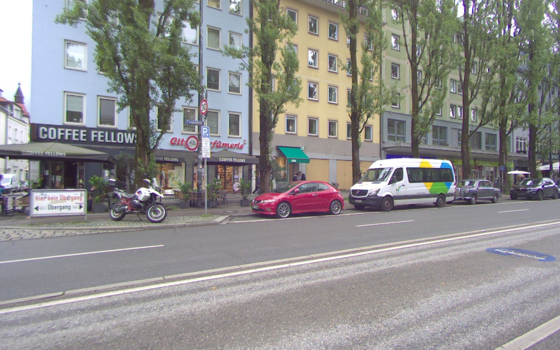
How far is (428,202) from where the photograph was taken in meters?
18.8

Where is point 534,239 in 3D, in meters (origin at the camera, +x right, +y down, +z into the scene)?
(5.38, 1.31, 6.79)

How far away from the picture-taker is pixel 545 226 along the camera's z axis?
8.67m

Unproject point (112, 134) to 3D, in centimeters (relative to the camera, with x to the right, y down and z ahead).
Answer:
(-1035, -240, 1913)

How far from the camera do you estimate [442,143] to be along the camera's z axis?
34100mm

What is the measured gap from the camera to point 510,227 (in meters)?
8.61

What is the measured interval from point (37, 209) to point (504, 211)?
17442mm

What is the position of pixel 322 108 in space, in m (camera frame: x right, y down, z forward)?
(3.79, -5.64, 27.89)

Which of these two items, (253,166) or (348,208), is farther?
(253,166)

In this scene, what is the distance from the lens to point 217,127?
2285 cm

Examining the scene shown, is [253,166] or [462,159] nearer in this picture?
[253,166]

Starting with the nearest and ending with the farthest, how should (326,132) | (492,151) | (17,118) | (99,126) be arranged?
1. (99,126)
2. (326,132)
3. (492,151)
4. (17,118)

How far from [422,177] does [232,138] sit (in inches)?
519

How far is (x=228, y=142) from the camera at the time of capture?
23241 millimetres

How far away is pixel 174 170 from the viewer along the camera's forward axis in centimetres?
2187

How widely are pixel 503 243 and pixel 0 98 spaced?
224 ft

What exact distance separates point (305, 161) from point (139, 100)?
16.0 meters

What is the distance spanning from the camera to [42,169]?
63.8 ft

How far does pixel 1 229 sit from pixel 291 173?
20350 mm

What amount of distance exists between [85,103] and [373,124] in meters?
24.3

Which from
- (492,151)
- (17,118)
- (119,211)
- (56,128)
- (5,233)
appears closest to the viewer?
(5,233)

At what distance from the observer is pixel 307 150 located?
88.1ft

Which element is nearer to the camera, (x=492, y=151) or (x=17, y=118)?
(x=492, y=151)
